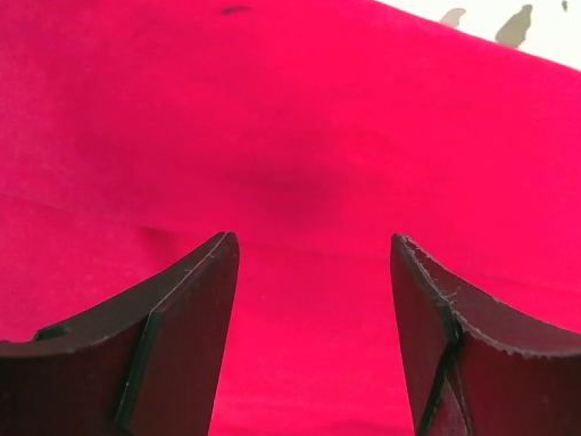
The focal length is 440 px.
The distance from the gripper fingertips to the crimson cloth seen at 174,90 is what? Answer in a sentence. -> The distance from the fingertips to the crimson cloth seen at 174,90 is 9.3 cm.
